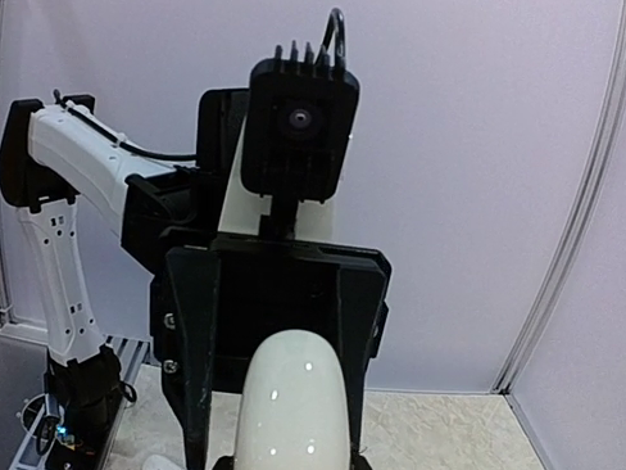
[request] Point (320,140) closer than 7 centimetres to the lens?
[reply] no
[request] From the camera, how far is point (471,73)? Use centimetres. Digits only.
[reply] 61.2
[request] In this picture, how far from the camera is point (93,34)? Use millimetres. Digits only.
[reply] 537
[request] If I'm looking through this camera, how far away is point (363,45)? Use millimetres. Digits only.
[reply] 585
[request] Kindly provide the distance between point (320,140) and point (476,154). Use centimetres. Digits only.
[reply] 58.9
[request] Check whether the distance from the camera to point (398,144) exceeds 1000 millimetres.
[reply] no
